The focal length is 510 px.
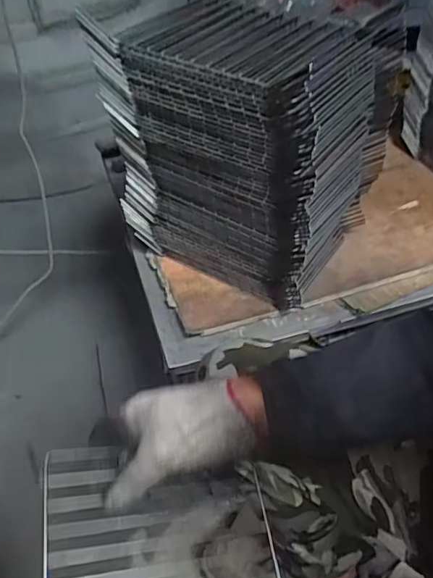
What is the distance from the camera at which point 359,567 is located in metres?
0.742

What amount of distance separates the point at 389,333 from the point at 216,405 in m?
0.171

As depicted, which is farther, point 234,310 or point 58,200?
point 58,200

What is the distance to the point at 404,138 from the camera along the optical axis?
1022 millimetres

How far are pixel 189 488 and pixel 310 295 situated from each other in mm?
377

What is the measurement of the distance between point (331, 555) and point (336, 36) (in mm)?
665

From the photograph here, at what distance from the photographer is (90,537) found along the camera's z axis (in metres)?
0.409

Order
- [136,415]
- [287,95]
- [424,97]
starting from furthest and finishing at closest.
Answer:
[424,97] > [287,95] > [136,415]

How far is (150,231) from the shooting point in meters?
0.783

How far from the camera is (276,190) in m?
0.587

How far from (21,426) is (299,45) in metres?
1.023

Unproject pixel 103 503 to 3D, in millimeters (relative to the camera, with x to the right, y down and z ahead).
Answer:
(-95, 179, 426)

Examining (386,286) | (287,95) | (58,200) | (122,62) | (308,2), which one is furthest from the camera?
(308,2)

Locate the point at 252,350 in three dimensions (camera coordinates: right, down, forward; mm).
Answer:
(44, 76, 626)

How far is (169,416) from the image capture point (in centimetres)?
42.0

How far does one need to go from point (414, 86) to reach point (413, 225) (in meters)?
0.282

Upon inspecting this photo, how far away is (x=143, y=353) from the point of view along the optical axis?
107.0cm

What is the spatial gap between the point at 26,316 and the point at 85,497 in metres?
0.855

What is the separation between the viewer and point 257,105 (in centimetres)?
53.5

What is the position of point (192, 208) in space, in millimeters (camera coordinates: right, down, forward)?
(-32, -110, 705)

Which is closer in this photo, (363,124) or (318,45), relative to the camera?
(318,45)

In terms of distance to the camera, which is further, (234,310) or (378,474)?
(234,310)

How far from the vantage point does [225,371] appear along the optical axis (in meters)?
0.599
